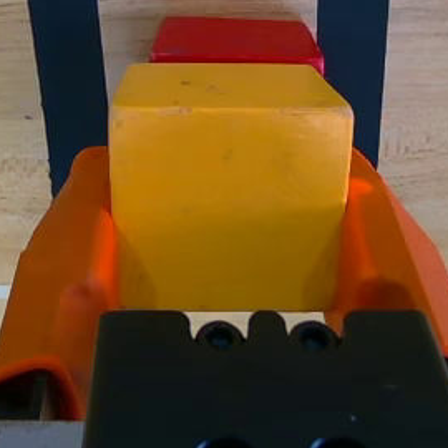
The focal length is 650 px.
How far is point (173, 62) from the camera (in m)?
0.15
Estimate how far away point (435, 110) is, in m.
0.19
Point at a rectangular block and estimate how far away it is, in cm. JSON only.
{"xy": [231, 153], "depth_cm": 11.1}
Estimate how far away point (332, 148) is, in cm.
11.1
